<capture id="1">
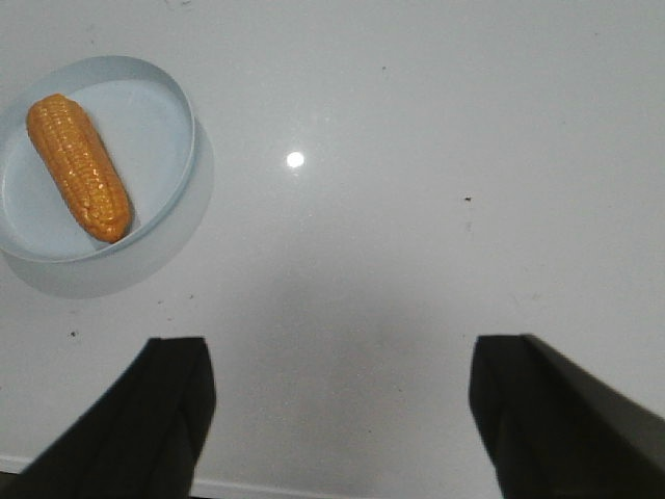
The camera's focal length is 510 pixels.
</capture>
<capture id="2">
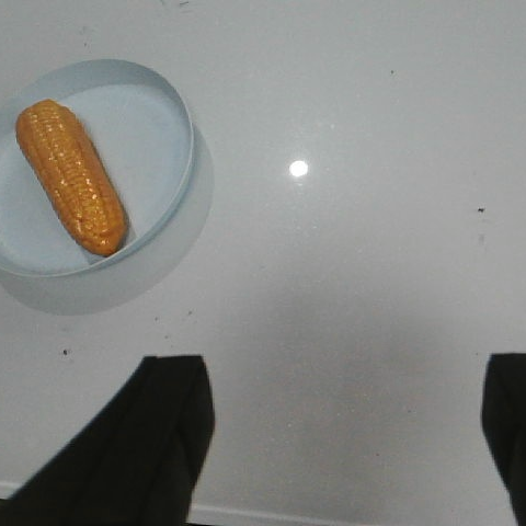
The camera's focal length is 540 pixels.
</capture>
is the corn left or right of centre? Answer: Left
